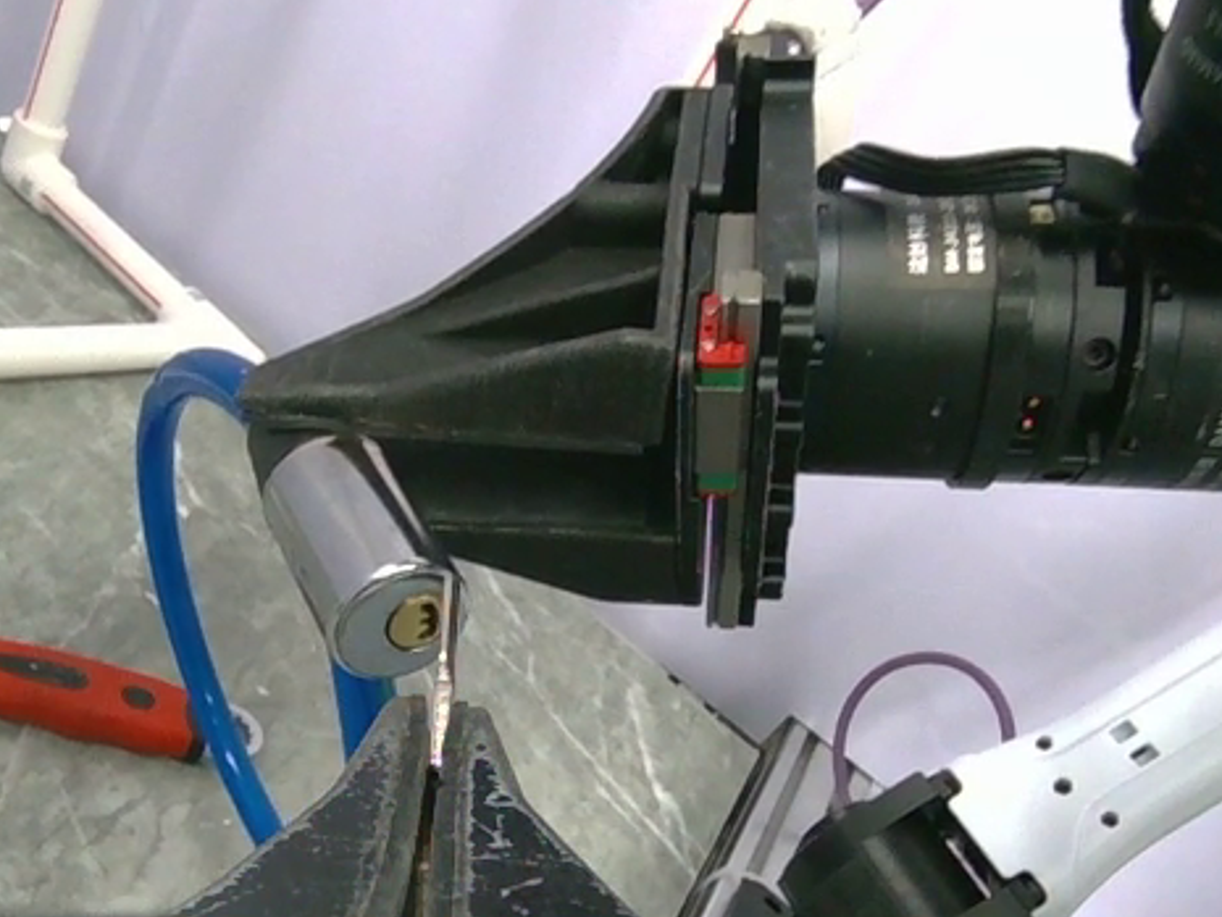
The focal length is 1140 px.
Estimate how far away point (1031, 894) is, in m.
0.395
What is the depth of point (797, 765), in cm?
70.8
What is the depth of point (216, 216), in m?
0.811
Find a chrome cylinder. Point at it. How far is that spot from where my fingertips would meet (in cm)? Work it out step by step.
Where the fingertips would meet: pixel (447, 724), depth ≈ 14.9 cm
Chrome cylinder: pixel (369, 568), depth ≈ 18.1 cm
Forward = object depth - fingertip depth = 18.1 - 14.9 = 3.2 cm
Right of the fingertips ≈ -1.4 cm
Down from the fingertips ≈ -2.1 cm
Total distance = √(forward² + right² + down²) = √(3.2² + (-1.4)² + (-2.1)²) = 4.1 cm
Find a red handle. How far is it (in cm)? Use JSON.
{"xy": [35, 687], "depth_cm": 42.2}
